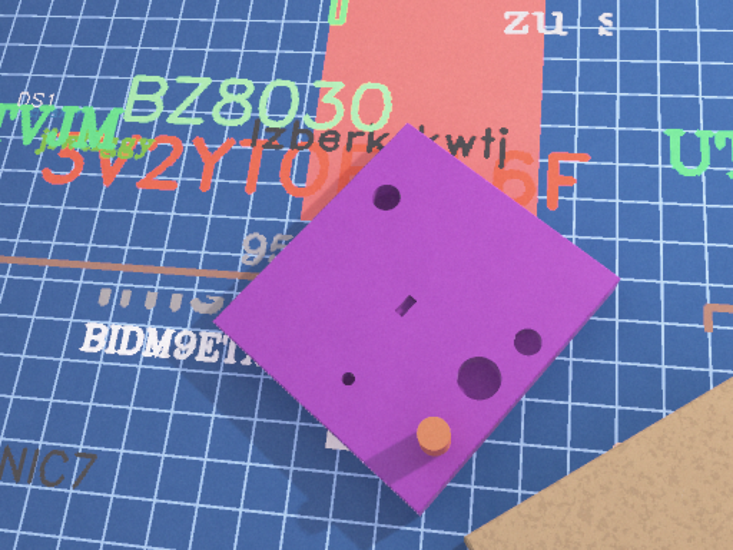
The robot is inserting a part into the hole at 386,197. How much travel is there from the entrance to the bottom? 1cm
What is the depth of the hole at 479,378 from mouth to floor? 1cm
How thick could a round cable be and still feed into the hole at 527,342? 1cm
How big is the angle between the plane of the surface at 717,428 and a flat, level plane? 0°
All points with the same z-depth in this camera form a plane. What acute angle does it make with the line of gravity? 68°
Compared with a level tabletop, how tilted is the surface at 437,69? 0°
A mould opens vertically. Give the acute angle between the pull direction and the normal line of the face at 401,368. 0°
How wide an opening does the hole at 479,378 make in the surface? 2cm
